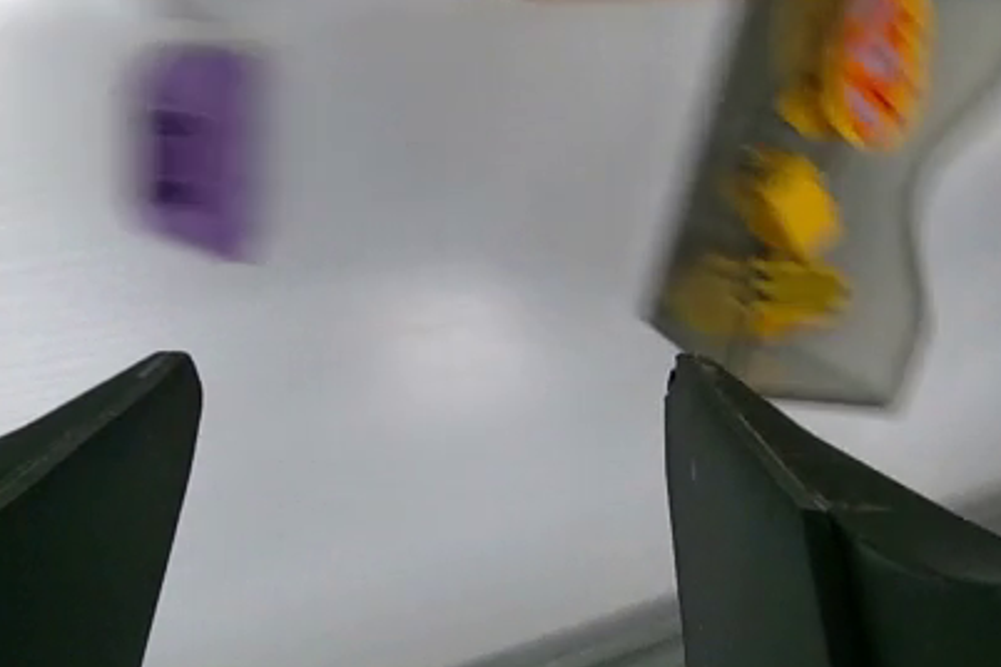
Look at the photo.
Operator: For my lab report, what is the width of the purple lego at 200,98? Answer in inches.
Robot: 1.3 in
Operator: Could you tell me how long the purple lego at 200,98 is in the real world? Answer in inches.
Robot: 2.5 in
